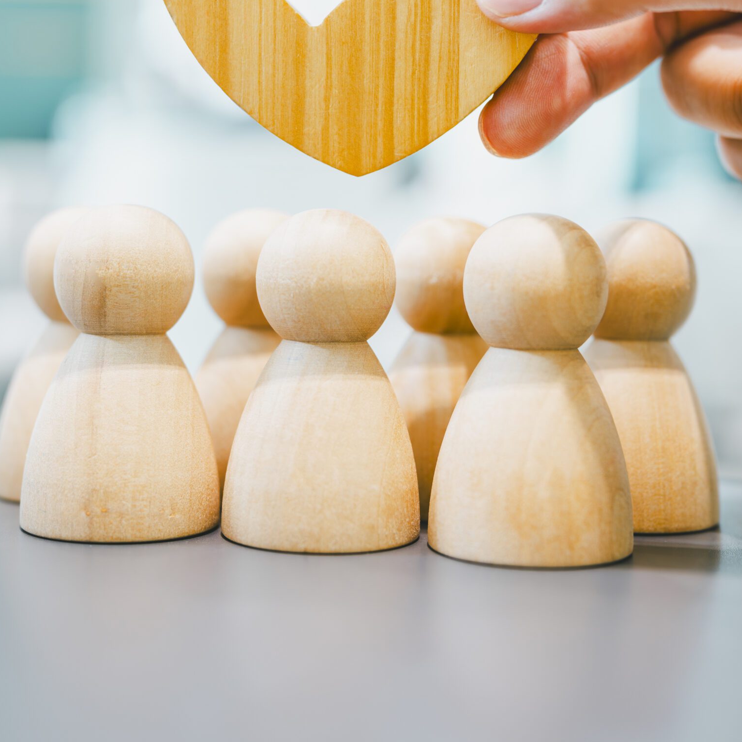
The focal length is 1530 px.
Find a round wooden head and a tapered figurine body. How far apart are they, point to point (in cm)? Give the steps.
Round wooden head: pixel (535, 283), depth ≈ 23.6 cm
Tapered figurine body: pixel (534, 411), depth ≈ 23.6 cm
Difference in the image plane ≈ 2.0 cm
Depth difference = 23.6 - 23.6 = 0.0 cm
Distance = sqrt(difference in the image plane^2 + depth difference^2) = sqrt(2.0^2 + 0.0^2) = 2.0 cm
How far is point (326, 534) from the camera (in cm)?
24.0
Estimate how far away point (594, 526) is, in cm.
23.6
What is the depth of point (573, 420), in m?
0.237
